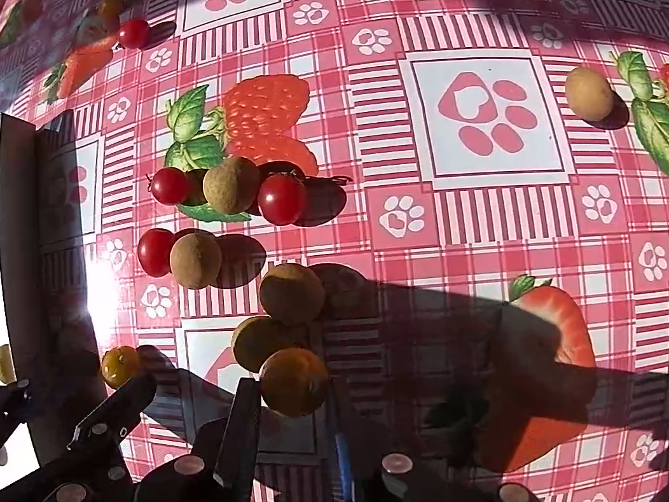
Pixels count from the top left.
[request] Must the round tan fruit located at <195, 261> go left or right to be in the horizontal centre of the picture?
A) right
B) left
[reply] A
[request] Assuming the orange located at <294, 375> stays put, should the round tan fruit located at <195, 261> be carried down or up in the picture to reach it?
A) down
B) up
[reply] A
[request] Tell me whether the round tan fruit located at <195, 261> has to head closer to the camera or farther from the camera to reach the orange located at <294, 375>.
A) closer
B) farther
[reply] A
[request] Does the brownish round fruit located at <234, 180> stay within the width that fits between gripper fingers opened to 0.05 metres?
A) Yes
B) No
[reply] A
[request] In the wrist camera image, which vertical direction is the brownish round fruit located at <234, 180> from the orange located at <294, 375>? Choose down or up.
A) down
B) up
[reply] B
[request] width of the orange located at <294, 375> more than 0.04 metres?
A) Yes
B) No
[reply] B
